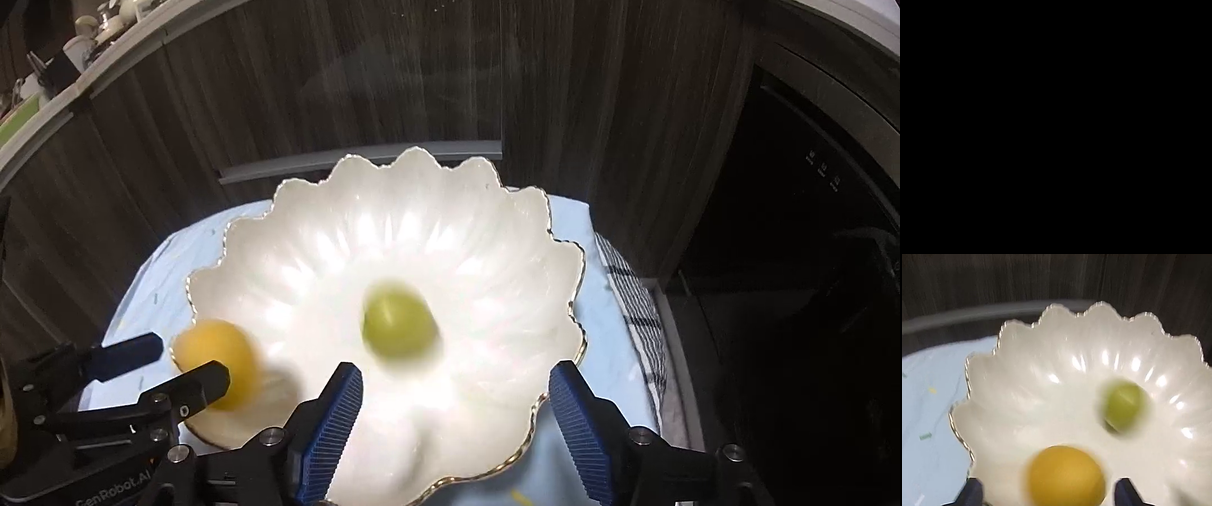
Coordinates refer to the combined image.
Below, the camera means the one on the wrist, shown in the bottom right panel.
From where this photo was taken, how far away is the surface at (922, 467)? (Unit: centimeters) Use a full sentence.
The surface at (922, 467) appears at a camera distance of 19.9 centimeters.
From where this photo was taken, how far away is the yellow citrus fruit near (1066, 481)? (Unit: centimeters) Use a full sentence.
The yellow citrus fruit near (1066, 481) appears at a camera distance of 14.8 centimeters.
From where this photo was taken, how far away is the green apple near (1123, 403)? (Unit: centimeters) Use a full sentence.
The green apple near (1123, 403) appears at a camera distance of 21.5 centimeters.
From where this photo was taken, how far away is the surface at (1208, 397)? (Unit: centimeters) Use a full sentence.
The surface at (1208, 397) appears at a camera distance of 23.3 centimeters.
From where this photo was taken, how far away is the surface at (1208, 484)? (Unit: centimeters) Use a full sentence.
The surface at (1208, 484) appears at a camera distance of 17.8 centimeters.
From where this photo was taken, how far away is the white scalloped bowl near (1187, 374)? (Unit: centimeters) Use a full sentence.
The white scalloped bowl near (1187, 374) appears at a camera distance of 25.7 centimeters.
